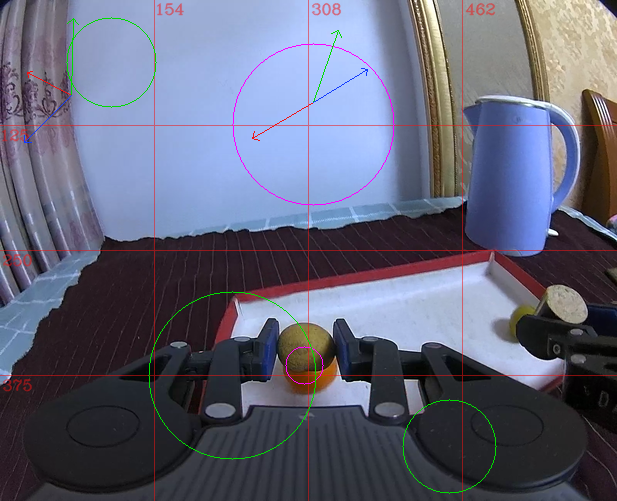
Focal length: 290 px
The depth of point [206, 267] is 43.8 cm.
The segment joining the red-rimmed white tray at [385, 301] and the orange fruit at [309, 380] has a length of 14.0 cm.
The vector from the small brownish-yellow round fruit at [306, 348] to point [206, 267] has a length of 34.9 cm.
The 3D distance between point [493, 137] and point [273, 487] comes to 44.0 cm.
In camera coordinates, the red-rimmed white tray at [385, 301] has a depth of 30.2 cm.
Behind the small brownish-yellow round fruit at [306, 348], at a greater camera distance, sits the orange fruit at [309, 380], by 7.2 cm.
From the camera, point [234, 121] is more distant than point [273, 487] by 72.4 cm.
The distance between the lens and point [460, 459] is 4.0 cm.
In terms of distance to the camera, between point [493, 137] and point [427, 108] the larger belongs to point [427, 108].
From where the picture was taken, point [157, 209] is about 90.6 cm away.
